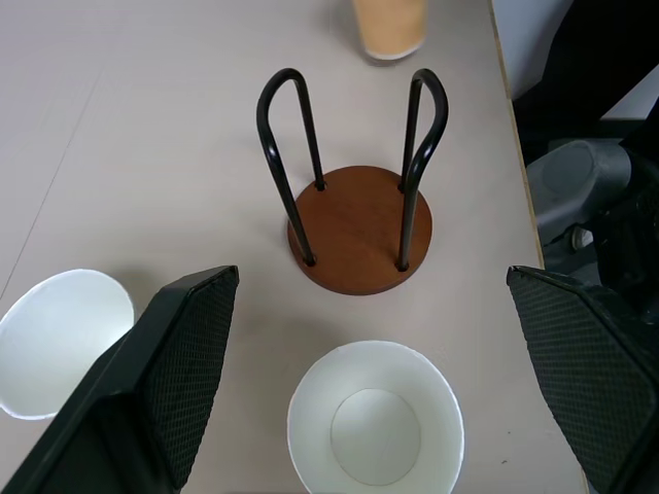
Locate any cup and estimate the distance from the camera (mm).

(373, 422), 236 mm

Depth reading at the surface at (366, 437)? A rough figure will do.

236 mm

Range to the surface at (301, 170)? A rough figure will do.

330 mm

Tell me the distance between the camera and the holder. A rough figure will do.

298 mm

